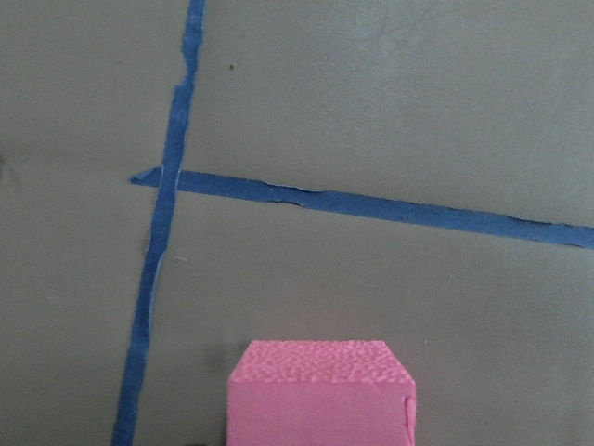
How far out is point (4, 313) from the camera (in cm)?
20.7

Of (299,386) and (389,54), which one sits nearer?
(299,386)

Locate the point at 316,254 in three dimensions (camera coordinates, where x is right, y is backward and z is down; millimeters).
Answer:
(8, -204, 15)

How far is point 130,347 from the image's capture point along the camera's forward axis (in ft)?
0.67

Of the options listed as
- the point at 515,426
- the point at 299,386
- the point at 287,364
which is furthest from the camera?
the point at 515,426

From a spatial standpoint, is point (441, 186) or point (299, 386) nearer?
point (299, 386)

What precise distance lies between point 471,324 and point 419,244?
0.143 feet

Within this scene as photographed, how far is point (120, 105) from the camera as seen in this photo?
8.29 inches

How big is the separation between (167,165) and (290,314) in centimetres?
9.3

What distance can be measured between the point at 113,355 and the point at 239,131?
0.12m

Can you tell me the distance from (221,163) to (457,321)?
13.4cm

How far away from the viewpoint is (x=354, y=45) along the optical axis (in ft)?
0.68

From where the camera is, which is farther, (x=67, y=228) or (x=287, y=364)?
(x=67, y=228)

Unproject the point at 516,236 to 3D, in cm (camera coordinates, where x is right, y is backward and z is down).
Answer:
(10.2, -20.1, 0.7)

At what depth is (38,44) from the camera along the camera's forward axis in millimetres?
213

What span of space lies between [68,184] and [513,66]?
0.731ft

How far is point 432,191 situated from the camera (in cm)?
20.4

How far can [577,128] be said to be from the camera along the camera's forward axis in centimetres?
20.3

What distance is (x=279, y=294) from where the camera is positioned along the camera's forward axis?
0.667 ft

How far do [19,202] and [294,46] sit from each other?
0.506ft

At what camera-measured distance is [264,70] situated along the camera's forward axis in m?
0.21

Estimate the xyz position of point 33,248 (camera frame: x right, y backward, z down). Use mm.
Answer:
(-128, -208, 13)

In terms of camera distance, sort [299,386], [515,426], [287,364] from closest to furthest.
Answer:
1. [299,386]
2. [287,364]
3. [515,426]
